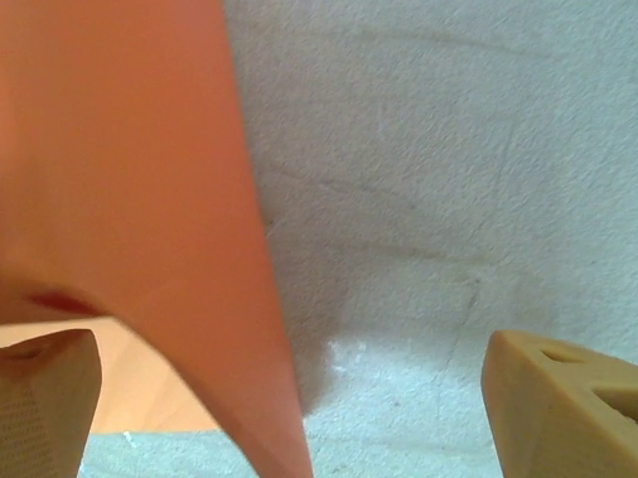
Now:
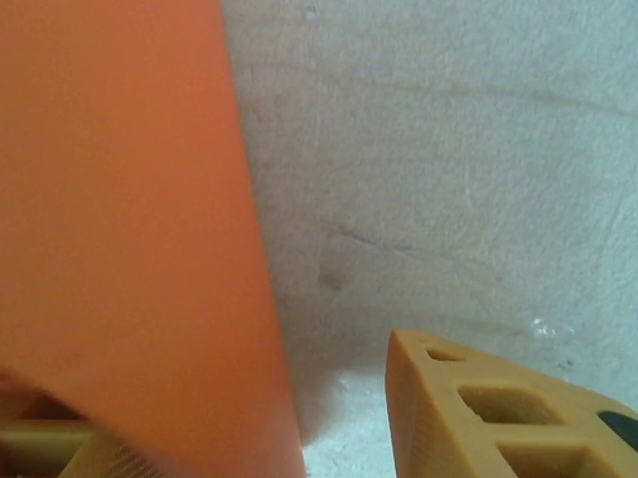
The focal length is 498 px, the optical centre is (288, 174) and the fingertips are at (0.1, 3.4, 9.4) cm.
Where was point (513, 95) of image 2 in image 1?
[415, 37]
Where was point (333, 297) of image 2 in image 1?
[267, 230]
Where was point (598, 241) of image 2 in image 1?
[496, 167]
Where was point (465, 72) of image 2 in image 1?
[373, 18]
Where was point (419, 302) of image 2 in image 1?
[343, 231]
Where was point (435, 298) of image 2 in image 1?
[357, 227]
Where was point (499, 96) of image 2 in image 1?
[403, 39]
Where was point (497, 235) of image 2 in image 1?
[408, 166]
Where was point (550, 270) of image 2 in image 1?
[456, 196]
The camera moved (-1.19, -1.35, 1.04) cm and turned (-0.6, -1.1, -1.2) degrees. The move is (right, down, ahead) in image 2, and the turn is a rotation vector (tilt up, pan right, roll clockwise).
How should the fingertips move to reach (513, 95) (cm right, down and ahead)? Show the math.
In image 1: (415, 37)
Lens distortion: small
With the camera's turn undone = (415, 37) rotated by (0.6, 1.1, 1.2) degrees = (429, 33)
Parallax in x = 429 - 513 = -84 px
Pixels from centre = 429 - 288 = 141 px
Depth = (focal length × move right - pixels from centre × move ahead) / parallax = (498 × (-1.19) - 141 × 1.04) / (-84) = (-592.62 - 146.64) / (-84) = -739.26 / (-84) = 8.8 cm
Right of the camera = (x - centre x) × depth / focal length = (513 - 288) × 8.8 / 498 = 4.0 cm
Down from the camera = (y - centre y) × depth / focal length = (95 - 174) × 8.8 / 498 = -1.4 cm
From the fingertips = (right, down, depth) - fingertips = (4.0, -1.4, 8.8) - (0.1, 3.4, 9.4) = (3.9, -4.8, -0.6) cm
If I closed now, would that point be between the fingertips? no
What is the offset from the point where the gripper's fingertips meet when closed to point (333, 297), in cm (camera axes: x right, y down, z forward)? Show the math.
In image 1: (267, 230)
Lens distortion: small
With the camera's turn undone = (267, 230) rotated by (0.6, 1.1, 1.2) degrees = (275, 224)
Parallax in y = 224 - 297 = -73 px
Pixels from centre = 224 - 174 = 50 px
Depth = (focal length × move down - pixels from centre × move ahead) / parallax = (498 × (-1.35) - 50 × 1.04) / (-73) = (-672.3 - 52) / (-73) = -724.3 / (-73) = 9.9 cm
Right of the camera = (x - centre x) × depth / focal length = (333 - 288) × 9.9 / 498 = 0.9 cm
Down from the camera = (y - centre y) × depth / focal length = (297 - 174) × 9.9 / 498 = 2.4 cm
From the fingertips = (right, down, depth) - fingertips = (0.9, 2.4, 9.9) - (0.1, 3.4, 9.4) = (0.8, -1.0, 0.5) cm
If I closed now, would that point be between the fingertips? maybe
